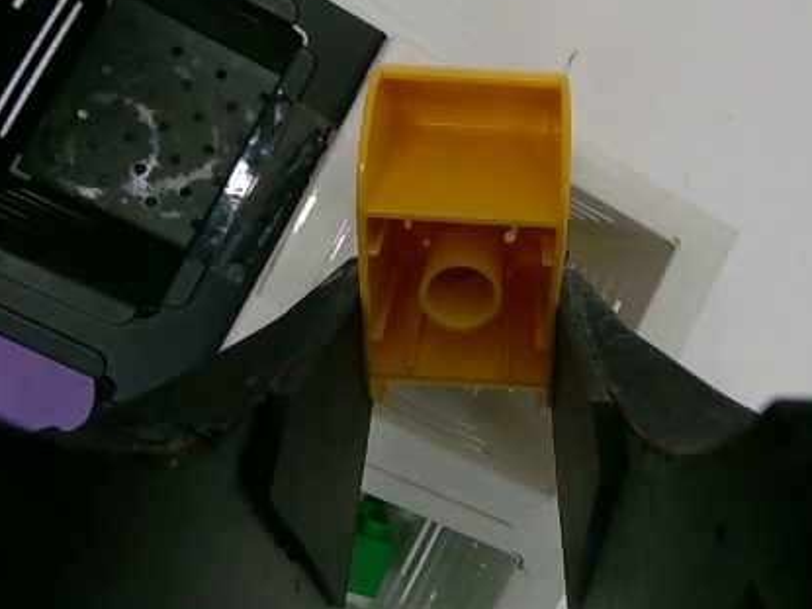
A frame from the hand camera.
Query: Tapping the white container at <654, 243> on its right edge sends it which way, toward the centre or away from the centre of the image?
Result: Toward the centre.
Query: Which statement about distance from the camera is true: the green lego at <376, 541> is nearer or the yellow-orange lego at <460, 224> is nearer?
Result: The yellow-orange lego is nearer.
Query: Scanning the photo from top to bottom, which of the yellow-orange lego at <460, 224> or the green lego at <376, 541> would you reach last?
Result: The green lego.
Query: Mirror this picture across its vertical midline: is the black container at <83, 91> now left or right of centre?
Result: Right.
